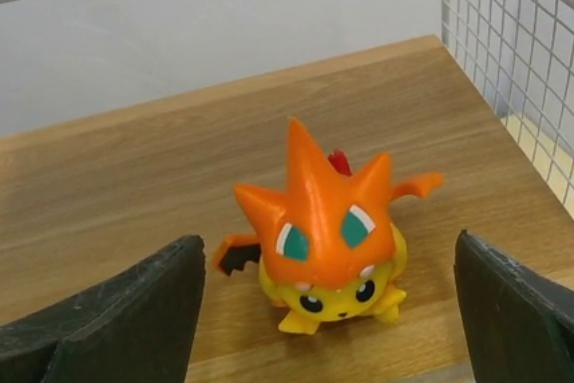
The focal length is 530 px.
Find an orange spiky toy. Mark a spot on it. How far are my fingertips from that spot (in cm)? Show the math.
Where the fingertips would meet: pixel (326, 245), depth ~ 14.9 cm
Orange spiky toy: pixel (328, 248), depth ~ 12.2 cm
Forward = object depth - fingertip depth = 12.2 - 14.9 = -2.7 cm
Right of the fingertips ~ 0.1 cm
Down from the fingertips ~ -0.3 cm
Distance = sqrt(forward**2 + right**2 + down**2) = sqrt((-2.7)**2 + 0.1**2 + (-0.3)**2) = 2.7 cm
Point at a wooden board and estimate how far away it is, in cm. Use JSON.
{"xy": [10, 224], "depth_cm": 23.1}
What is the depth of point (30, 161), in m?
0.264
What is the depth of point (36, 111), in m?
0.476
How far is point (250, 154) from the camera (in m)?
0.240
